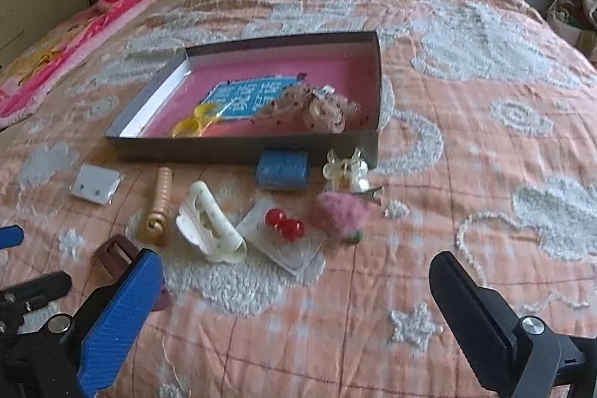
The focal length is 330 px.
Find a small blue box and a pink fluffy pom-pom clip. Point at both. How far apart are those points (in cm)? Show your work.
Small blue box: pixel (279, 169), depth ≈ 27.8 cm
Pink fluffy pom-pom clip: pixel (342, 216), depth ≈ 23.2 cm
Gap across the image ≈ 5.7 cm
Depth gap = 27.8 − 23.2 = 4.6 cm
Straight-line distance = √(gap across the image² + depth gap²) = √(5.7² + 4.6²) = 7.3 cm
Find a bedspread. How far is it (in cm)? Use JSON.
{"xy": [333, 379], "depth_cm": 17.5}
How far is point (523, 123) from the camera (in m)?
0.297
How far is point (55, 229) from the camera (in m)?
0.294
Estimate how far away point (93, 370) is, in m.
0.059
